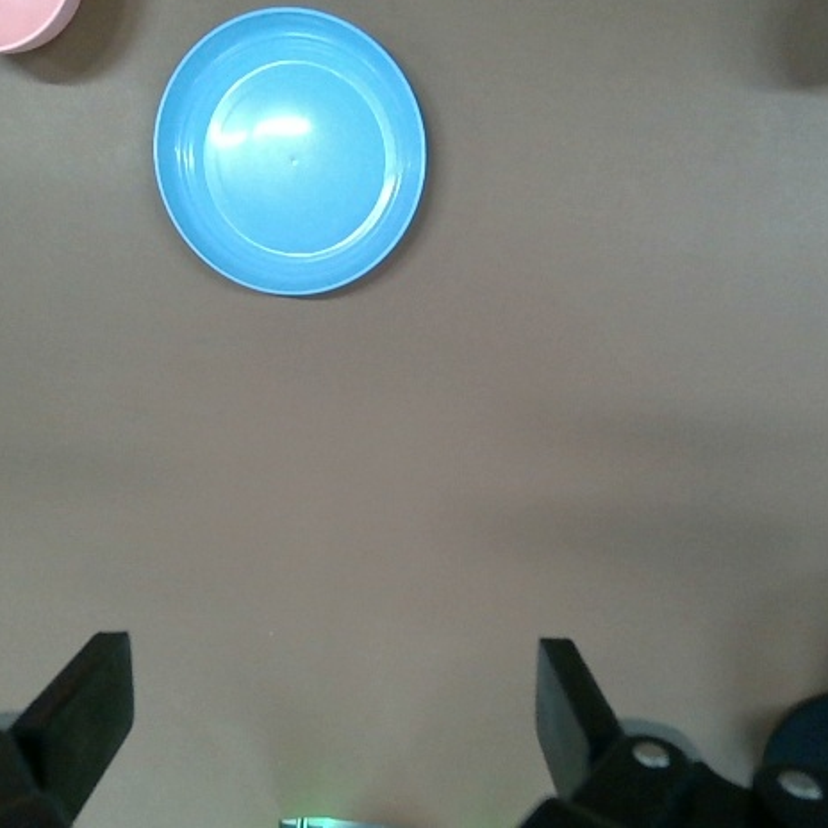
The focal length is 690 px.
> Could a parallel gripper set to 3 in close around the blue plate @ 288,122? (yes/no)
no
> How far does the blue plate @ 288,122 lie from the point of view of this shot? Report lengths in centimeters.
about 51.2 cm
